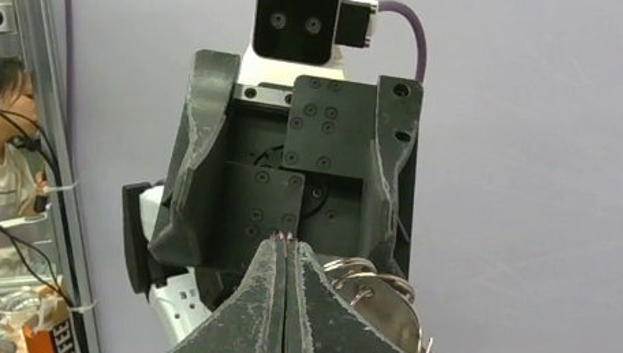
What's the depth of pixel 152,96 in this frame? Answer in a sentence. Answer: Relative to the camera, pixel 152,96 sits at a depth of 768 millimetres.
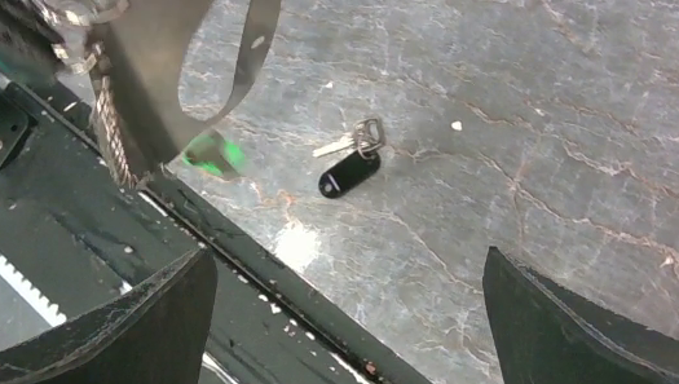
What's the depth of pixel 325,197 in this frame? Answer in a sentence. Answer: Relative to the camera, pixel 325,197 sits at a depth of 400 millimetres.
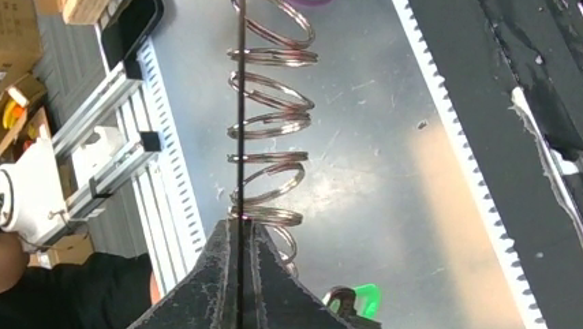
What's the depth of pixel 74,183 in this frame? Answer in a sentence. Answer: Relative to the camera, pixel 74,183 sits at a depth of 940 millimetres.
